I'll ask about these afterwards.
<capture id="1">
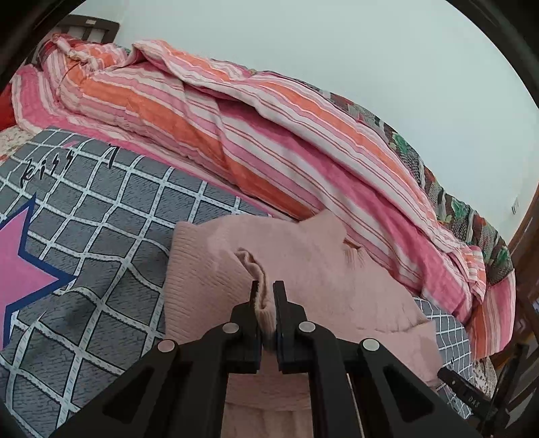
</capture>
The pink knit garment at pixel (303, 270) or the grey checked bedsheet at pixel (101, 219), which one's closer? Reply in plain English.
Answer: The grey checked bedsheet, it seems.
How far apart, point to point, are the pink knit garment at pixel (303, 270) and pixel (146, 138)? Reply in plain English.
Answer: Roughly 305 mm in a straight line.
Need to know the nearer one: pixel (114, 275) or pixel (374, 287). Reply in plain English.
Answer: The closer one is pixel (114, 275).
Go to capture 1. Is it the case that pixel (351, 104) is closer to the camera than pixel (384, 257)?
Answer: no
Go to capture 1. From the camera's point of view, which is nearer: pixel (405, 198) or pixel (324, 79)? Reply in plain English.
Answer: Pixel (405, 198) sits closer.
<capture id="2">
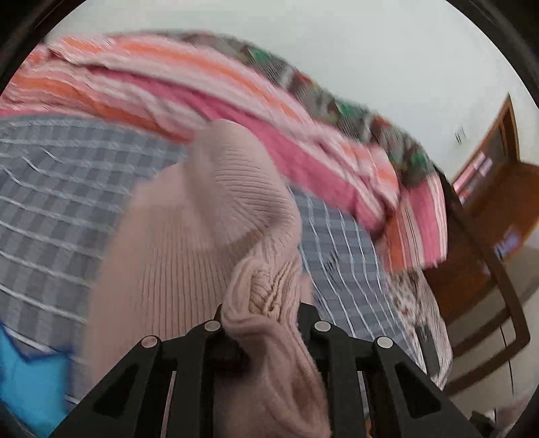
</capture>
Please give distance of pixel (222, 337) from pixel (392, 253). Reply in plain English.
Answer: Best guess: 508 mm.
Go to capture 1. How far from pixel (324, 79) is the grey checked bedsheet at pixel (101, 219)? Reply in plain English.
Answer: About 550 mm.
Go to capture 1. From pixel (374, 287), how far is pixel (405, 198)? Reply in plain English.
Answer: 153 mm or so.
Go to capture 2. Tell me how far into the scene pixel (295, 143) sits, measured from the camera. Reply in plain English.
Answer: Close to 389 mm.
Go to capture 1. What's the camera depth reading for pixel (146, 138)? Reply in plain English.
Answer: Close to 269 mm.
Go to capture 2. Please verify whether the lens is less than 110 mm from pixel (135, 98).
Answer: no
